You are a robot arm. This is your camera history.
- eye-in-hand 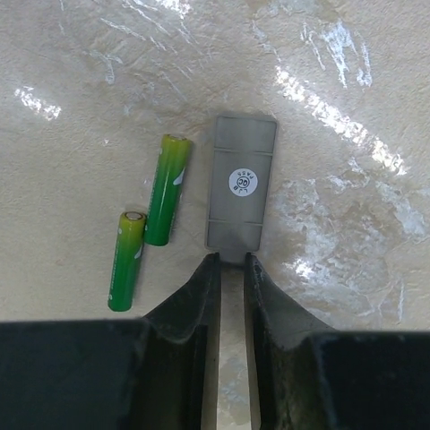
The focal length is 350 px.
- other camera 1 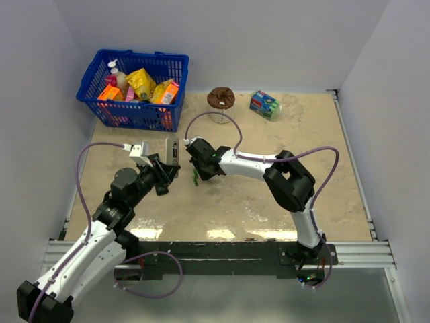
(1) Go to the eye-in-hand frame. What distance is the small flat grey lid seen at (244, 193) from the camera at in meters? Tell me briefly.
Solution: The small flat grey lid seen at (244, 193) is at a depth of 0.138 m.
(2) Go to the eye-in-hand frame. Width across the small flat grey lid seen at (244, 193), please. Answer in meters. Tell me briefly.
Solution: For the small flat grey lid seen at (244, 193), the width is 0.023 m.
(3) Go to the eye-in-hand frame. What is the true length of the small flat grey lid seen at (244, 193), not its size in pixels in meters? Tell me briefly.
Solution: Measured end to end, the small flat grey lid seen at (244, 193) is approximately 0.060 m.
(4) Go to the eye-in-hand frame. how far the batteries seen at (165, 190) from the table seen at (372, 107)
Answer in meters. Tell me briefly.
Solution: The distance from the batteries seen at (165, 190) to the table seen at (372, 107) is 0.083 m.
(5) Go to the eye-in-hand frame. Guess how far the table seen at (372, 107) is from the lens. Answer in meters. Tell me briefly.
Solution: The depth of the table seen at (372, 107) is 0.130 m.
